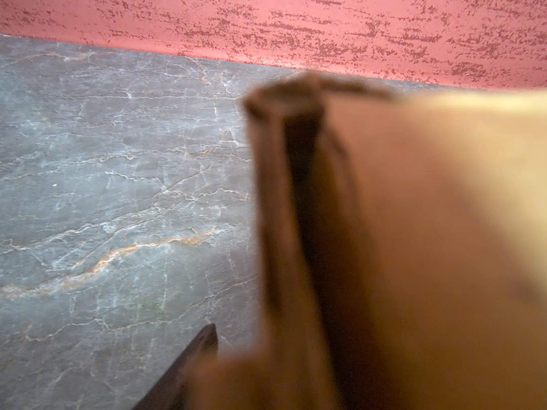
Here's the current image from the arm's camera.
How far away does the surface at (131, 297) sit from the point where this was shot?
16 cm
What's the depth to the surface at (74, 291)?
17 cm
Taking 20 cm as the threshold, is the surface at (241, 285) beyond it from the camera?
no
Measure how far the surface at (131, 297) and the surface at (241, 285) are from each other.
7 cm
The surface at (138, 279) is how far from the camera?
17 cm
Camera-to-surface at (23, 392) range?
14 cm
